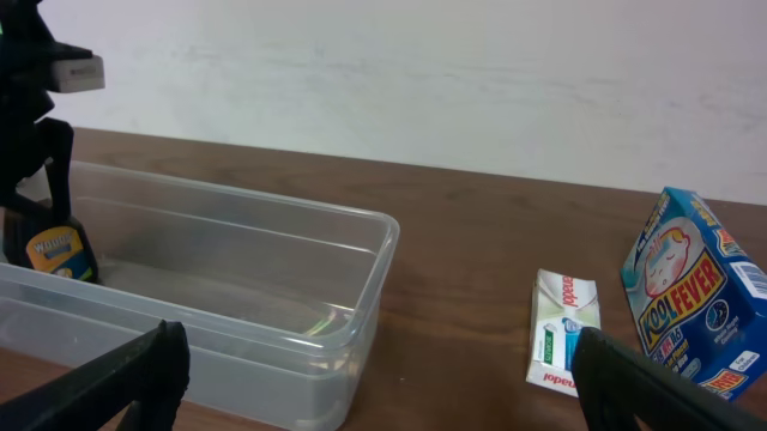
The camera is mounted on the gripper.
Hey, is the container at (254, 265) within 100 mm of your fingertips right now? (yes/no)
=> No.
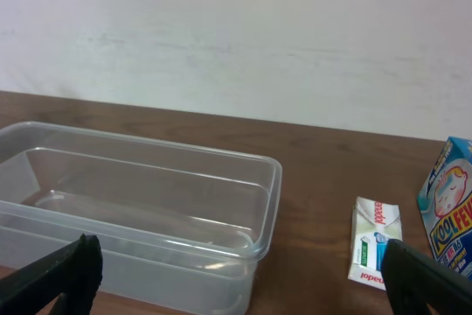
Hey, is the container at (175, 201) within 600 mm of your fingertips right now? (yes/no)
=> Yes.
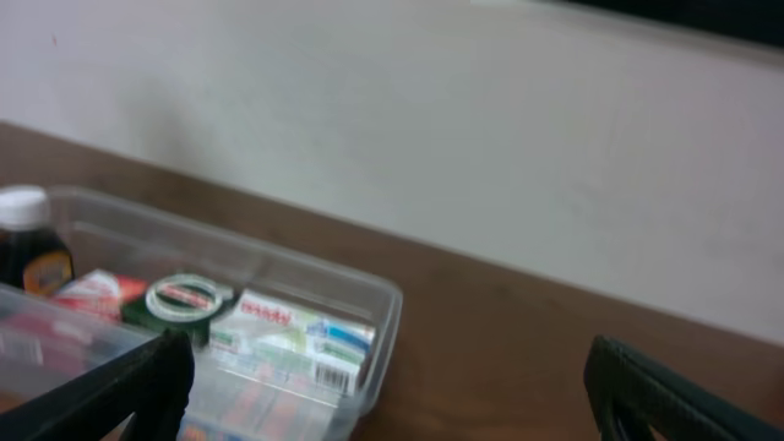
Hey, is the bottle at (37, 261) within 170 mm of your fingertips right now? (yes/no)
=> No.
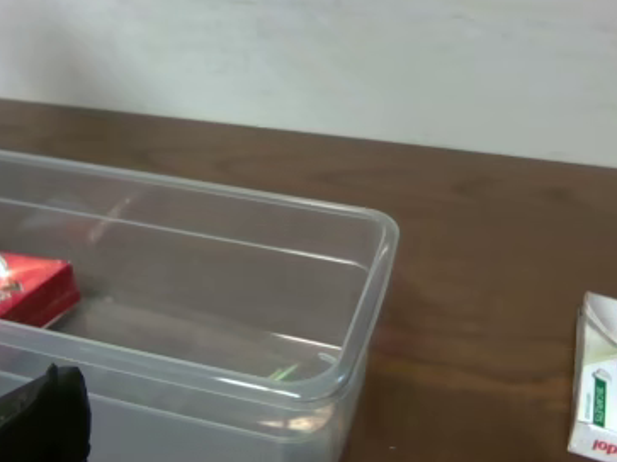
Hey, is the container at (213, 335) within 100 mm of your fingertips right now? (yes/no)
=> No.
